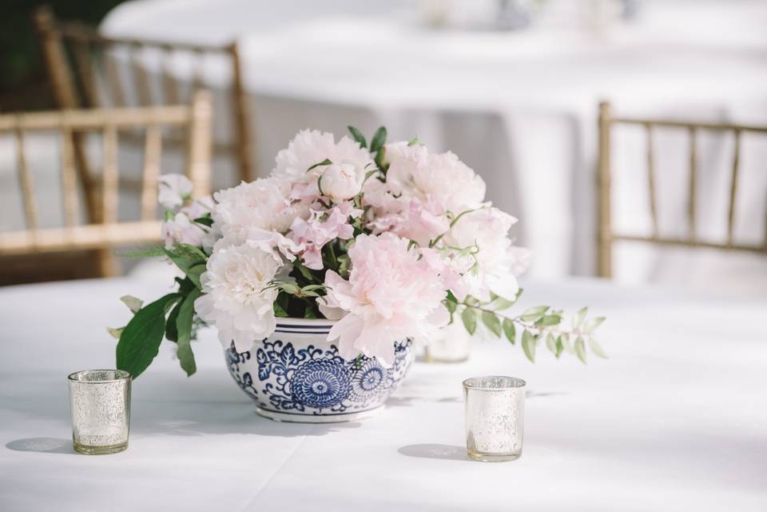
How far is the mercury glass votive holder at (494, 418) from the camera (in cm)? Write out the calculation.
Opposite edges: (494, 375), (494, 461)
True span ≈ 6.4 cm
Apparent span = 461 − 375 = 86 px
Focal length ≈ 2110 px
Depth = focal length × true span ÷ apparent span = 2110 × 6.4 ÷ 86 = 157.0 cm
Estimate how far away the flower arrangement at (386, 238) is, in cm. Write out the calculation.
Opposite edges: (114, 336), (600, 318)
True span ≈ 37.6 cm
Apparent span = √((600 − 114)² + (336 − 318)²) = 486 px
Depth = focal length × true span ÷ apparent span = 2110 × 37.6 ÷ 486 = 163.2 cm
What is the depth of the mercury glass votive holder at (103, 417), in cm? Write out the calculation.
Opposite edges: (99, 369), (99, 455)
True span ≈ 6.5 cm
Apparent span = 455 − 369 = 86 px
Depth = focal length × true span ÷ apparent span = 2110 × 6.5 ÷ 86 = 159.5 cm
